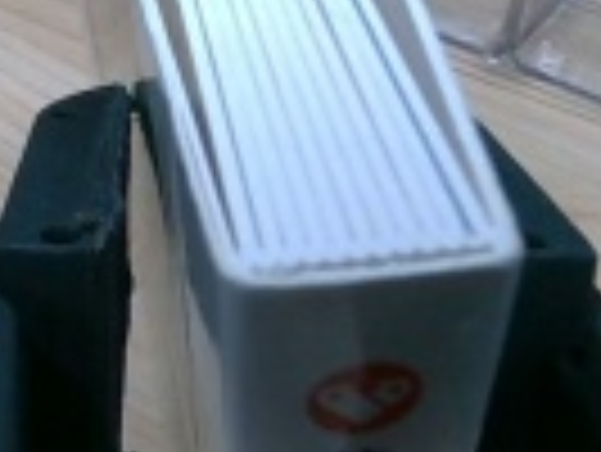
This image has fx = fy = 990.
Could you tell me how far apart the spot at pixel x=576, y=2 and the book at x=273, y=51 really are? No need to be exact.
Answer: 25 cm
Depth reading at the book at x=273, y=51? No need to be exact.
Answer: 8 cm
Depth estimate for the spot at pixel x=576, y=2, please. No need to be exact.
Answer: 30 cm
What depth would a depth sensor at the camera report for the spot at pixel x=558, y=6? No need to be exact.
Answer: 30 cm
